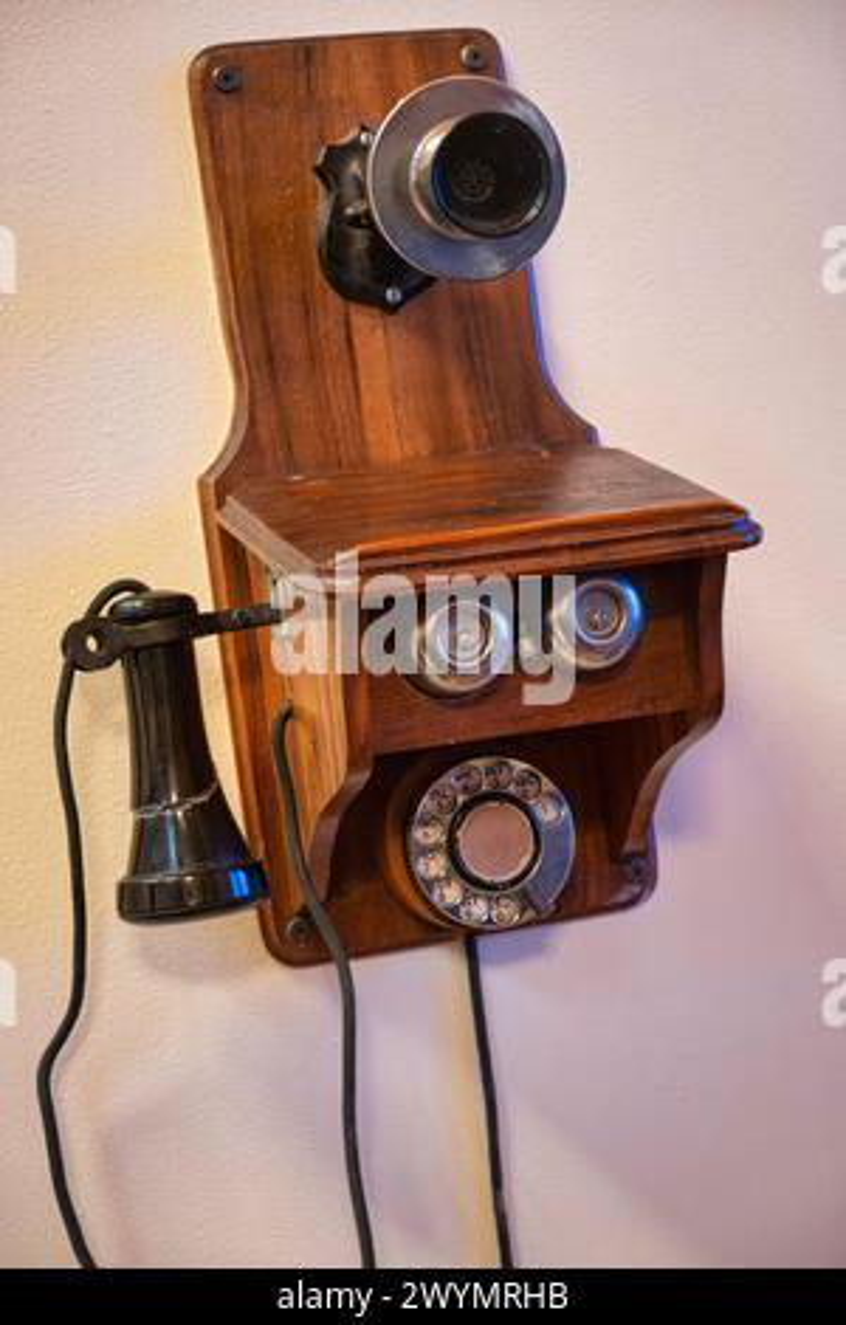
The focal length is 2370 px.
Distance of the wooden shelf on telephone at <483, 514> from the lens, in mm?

1070 millimetres

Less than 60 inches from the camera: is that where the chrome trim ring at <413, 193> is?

Yes

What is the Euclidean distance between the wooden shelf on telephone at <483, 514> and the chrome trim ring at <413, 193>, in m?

0.16 metres

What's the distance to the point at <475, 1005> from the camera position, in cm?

127 centimetres

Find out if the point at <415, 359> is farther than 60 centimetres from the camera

Yes

